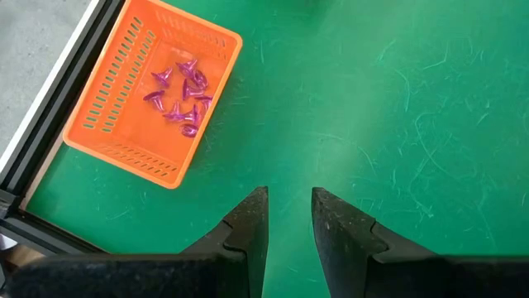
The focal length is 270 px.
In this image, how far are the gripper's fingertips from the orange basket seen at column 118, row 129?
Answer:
approx. 25 cm
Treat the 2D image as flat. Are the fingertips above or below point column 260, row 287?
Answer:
above
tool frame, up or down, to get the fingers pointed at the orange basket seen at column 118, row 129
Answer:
down
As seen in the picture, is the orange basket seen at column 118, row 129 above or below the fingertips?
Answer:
above
